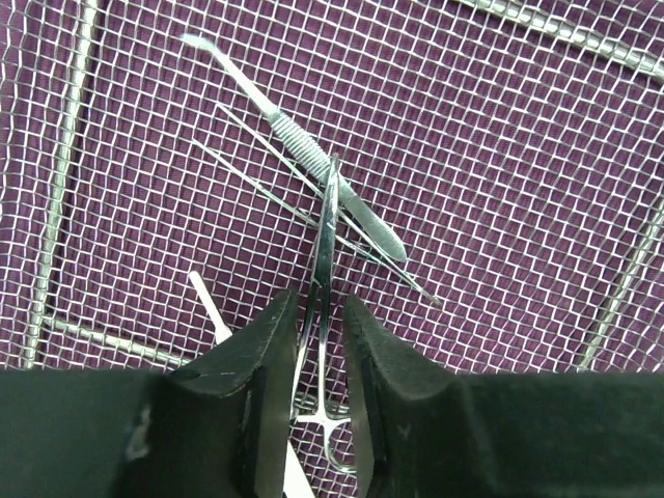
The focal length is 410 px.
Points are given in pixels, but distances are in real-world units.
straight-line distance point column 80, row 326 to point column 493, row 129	168mm
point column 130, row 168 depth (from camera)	140mm
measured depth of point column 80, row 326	155mm
